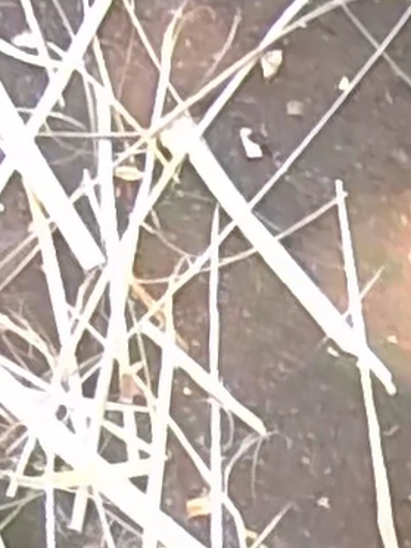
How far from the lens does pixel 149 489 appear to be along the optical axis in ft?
1.937

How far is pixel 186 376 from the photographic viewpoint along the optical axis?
2.056 feet

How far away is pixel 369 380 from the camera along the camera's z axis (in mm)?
630

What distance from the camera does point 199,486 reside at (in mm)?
602

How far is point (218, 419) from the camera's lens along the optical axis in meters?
0.612

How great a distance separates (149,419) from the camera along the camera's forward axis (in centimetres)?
61.0

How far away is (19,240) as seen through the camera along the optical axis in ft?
2.125

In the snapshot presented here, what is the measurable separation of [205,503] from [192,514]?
10 millimetres

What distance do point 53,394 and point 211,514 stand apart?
0.119m

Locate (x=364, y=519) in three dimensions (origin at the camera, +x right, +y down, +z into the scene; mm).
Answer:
(95, 146, 598)

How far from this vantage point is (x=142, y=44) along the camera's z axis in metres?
0.711

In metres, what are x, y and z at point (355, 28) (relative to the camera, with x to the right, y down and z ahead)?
(0.110, -0.179, 0.729)

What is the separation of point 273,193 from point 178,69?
0.115m

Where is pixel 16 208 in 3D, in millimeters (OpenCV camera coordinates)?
(-126, -44, 659)

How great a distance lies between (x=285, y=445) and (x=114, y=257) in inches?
6.24

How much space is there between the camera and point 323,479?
23.83 inches

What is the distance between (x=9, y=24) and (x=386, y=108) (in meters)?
0.277
